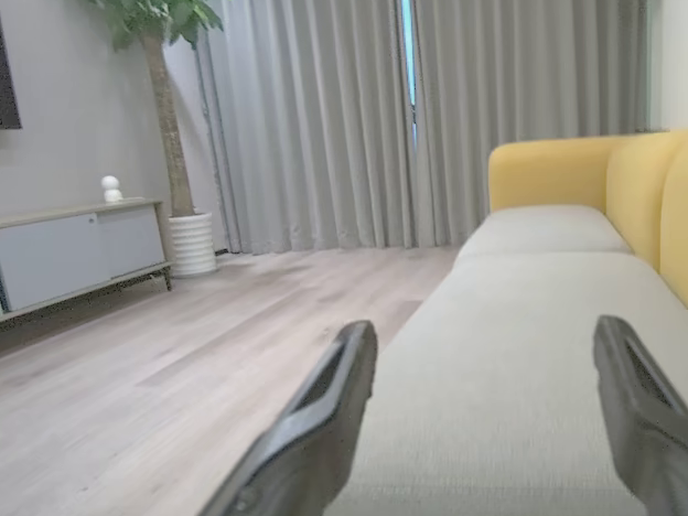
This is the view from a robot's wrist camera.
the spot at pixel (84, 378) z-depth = 2.0 meters
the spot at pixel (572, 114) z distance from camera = 3.2 meters
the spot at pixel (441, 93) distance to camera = 3.5 meters
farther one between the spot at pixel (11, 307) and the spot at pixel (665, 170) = The spot at pixel (11, 307)
